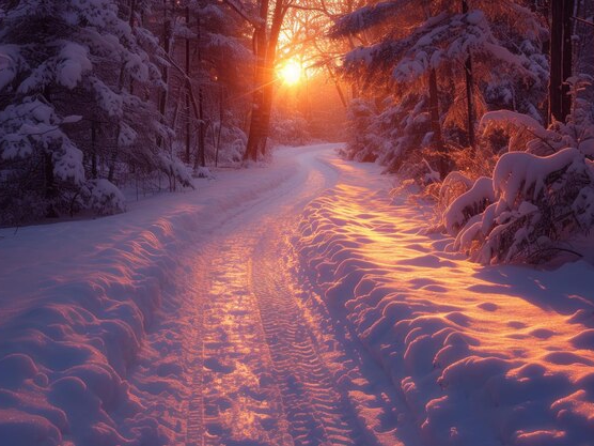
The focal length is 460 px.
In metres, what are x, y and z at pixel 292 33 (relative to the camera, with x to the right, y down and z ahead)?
(-0.39, -15.06, 36.97)

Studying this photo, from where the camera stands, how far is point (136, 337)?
4717 mm

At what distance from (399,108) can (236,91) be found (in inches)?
408

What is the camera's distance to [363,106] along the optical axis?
32855 mm

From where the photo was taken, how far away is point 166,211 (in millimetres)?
11155

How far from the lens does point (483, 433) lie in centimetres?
294

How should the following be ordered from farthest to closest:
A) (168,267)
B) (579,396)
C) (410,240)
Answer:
(410,240)
(168,267)
(579,396)

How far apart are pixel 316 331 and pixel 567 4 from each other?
1042 cm

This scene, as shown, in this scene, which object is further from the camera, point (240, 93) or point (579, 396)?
point (240, 93)

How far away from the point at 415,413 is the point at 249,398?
128 cm

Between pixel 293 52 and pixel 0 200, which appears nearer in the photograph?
pixel 0 200

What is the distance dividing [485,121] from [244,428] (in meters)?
5.88

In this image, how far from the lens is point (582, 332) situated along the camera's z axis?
3.88 m

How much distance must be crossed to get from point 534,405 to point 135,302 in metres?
4.21

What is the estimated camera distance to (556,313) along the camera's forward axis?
4.51 meters

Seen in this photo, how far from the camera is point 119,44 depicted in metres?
11.3

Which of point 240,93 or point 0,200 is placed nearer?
point 0,200

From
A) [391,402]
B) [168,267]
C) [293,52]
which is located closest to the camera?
[391,402]

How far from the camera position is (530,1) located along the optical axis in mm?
13289

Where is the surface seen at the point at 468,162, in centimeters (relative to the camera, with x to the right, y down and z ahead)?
(368, -131, 1005)

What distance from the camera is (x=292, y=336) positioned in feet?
15.9

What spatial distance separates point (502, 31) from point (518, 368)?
533 inches

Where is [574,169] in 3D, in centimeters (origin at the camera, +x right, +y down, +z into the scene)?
(339, -65, 575)
